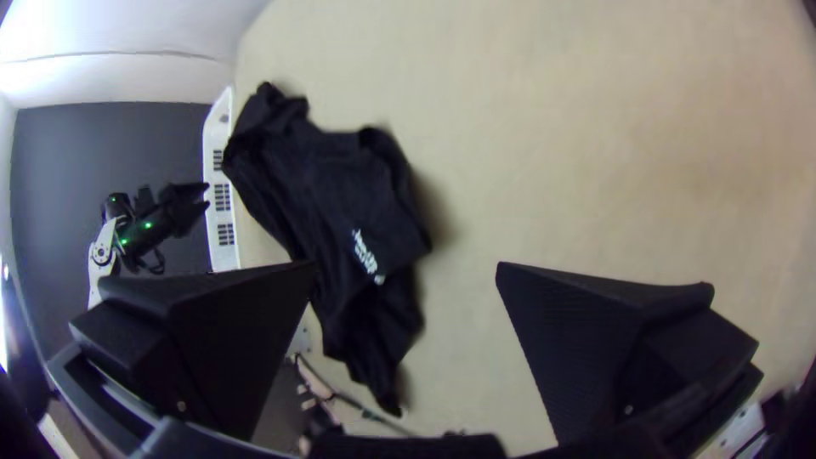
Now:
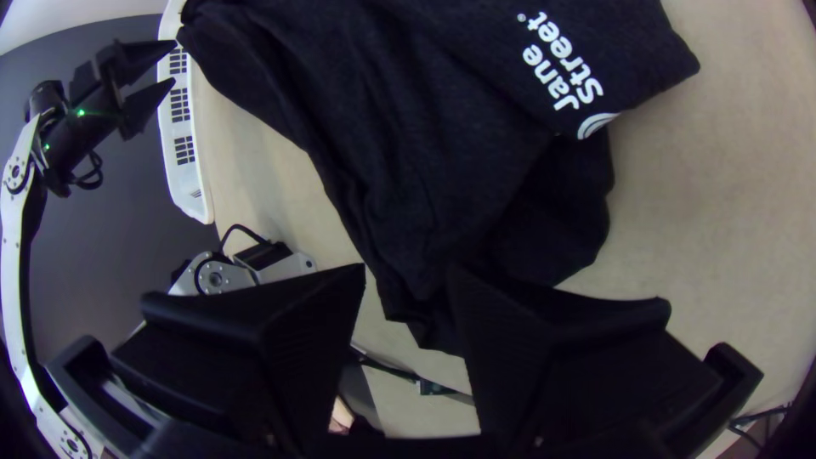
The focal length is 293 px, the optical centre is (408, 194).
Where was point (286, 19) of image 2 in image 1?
[284, 195]
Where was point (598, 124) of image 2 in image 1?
[381, 279]
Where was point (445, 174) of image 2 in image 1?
[338, 292]
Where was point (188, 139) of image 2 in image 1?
[229, 226]
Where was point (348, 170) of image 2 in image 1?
[314, 282]
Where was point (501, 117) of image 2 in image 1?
[351, 273]
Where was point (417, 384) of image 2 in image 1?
[361, 411]
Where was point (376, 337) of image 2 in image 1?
[338, 377]
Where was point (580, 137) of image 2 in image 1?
[378, 284]
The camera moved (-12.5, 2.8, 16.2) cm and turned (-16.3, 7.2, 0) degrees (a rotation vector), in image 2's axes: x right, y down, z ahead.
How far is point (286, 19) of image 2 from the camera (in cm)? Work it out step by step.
Match in image 1: (284, 195)
Lens distortion: too large to triangulate
Estimated depth ≈ 17.2 cm
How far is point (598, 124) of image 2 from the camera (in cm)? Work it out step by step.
Match in image 1: (381, 279)
Lens distortion: too large to triangulate
Estimated depth ≈ 8.8 cm
